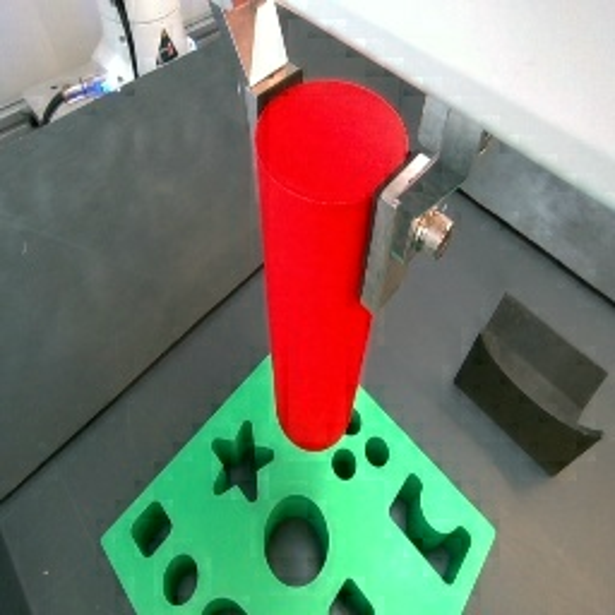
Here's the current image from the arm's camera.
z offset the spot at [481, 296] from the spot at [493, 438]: 0.093 m
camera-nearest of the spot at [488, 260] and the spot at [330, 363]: the spot at [330, 363]
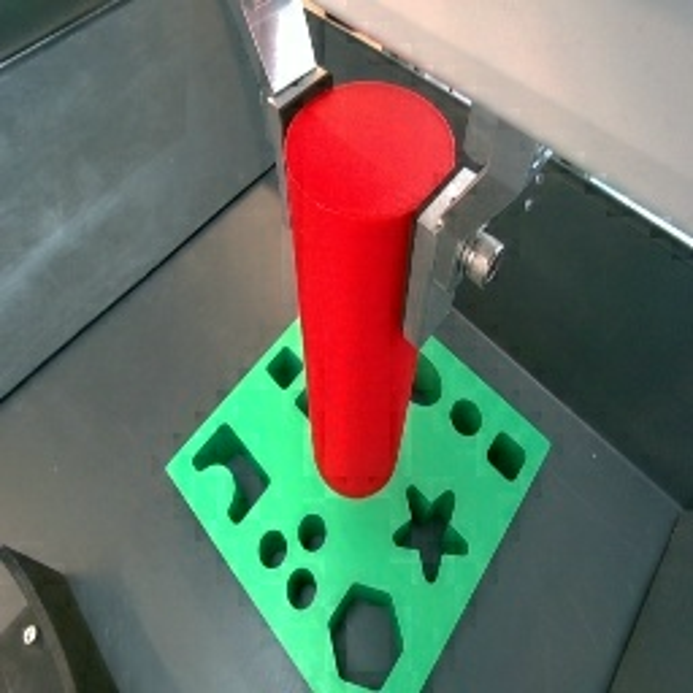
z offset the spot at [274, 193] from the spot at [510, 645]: 0.227 m
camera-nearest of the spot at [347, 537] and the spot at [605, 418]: the spot at [347, 537]
